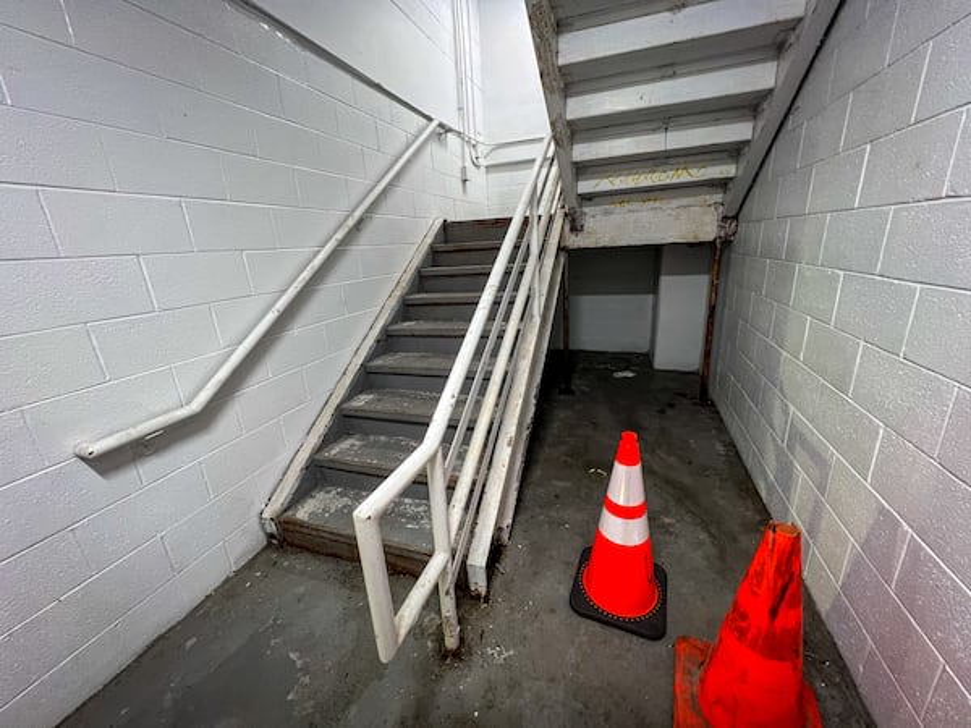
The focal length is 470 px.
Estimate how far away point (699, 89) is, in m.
2.109
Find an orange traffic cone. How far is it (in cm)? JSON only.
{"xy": [623, 557], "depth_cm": 164.3}
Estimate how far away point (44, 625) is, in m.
1.425
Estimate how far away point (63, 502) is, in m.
1.448
